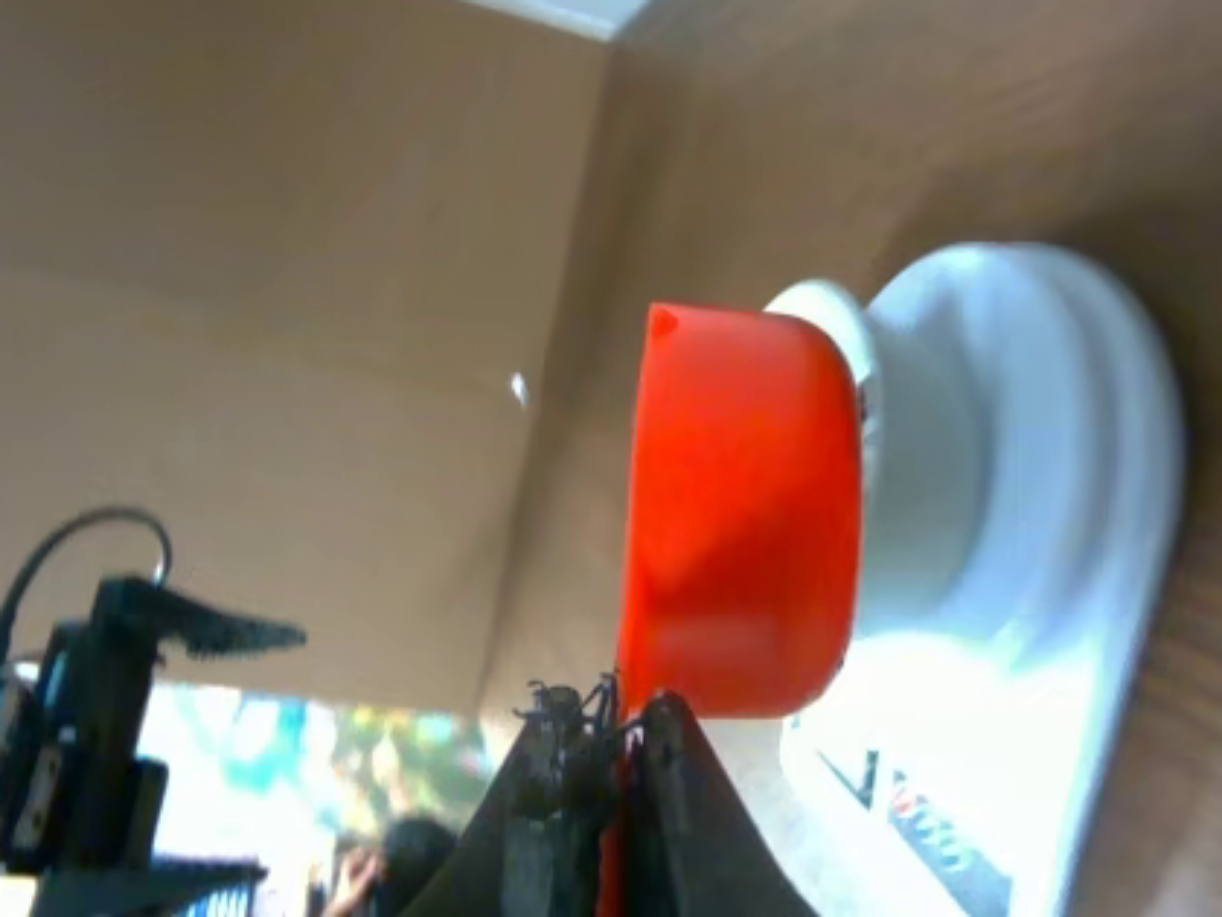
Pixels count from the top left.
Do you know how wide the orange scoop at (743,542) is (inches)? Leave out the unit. 1.1
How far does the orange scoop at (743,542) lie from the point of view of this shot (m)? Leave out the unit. 0.106
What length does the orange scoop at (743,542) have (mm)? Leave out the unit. 50
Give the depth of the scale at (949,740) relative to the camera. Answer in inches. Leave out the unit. 11.5
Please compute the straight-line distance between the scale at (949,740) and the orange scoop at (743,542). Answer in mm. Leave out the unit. 225
